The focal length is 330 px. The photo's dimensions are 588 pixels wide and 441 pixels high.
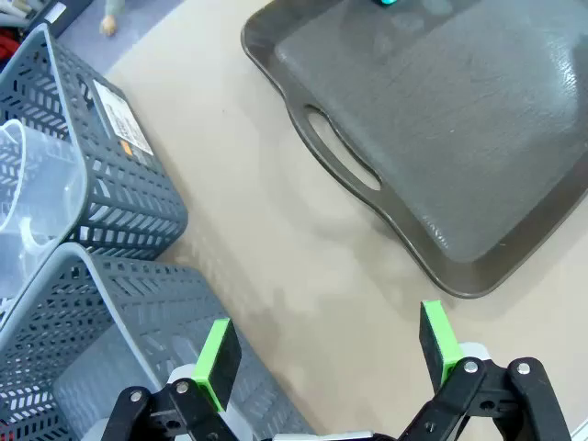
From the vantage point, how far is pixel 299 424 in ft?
0.732

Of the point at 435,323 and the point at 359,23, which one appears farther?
the point at 359,23

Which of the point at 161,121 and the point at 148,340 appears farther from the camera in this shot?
the point at 161,121

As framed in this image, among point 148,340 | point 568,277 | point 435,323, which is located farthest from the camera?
point 568,277

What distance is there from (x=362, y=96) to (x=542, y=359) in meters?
0.259

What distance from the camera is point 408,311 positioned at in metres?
0.230

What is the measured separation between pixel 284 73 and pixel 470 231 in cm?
19.3

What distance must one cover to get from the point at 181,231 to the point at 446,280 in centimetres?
21.0

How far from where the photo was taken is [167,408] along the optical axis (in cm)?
8.8

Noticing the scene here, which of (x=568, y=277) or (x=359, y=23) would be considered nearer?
(x=568, y=277)

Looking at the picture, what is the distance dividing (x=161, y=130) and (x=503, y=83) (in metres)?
0.311

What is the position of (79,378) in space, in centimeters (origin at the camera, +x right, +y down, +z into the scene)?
(-24.3, 17.1, 29.0)

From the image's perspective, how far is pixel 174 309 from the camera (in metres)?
0.194

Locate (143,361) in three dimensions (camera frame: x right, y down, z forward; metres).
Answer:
(-0.071, 0.063, 0.135)

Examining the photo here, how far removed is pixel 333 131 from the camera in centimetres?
25.0

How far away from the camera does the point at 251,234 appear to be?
0.861ft

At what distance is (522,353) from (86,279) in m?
0.320

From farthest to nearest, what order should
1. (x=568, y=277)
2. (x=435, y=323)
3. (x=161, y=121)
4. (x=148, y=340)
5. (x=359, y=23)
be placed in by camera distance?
1. (x=161, y=121)
2. (x=359, y=23)
3. (x=568, y=277)
4. (x=148, y=340)
5. (x=435, y=323)

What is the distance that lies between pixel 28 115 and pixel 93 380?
11.61 inches

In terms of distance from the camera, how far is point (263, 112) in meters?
0.271

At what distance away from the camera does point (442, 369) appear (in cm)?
9.3

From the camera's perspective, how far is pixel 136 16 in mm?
1531

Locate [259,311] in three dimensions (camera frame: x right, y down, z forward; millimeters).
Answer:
(-29, 67, 255)
